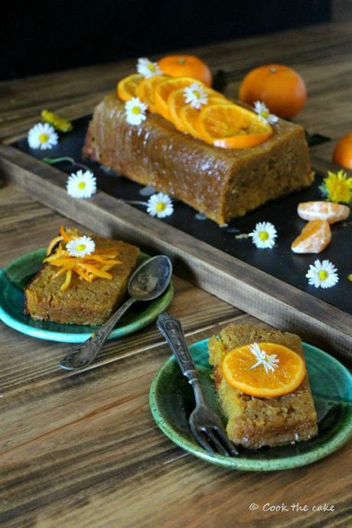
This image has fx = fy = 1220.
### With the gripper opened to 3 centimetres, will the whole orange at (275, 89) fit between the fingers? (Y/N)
N.

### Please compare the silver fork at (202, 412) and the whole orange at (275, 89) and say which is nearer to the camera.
The silver fork, I think.

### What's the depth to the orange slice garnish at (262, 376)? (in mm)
It's roughly 799 millimetres from the lens.

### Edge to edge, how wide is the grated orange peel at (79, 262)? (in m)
Just about 0.056 metres.

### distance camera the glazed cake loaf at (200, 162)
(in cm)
Somewhere near 105.6 centimetres.

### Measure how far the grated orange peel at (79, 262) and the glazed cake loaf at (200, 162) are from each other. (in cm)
Best guess: 18.2 centimetres.

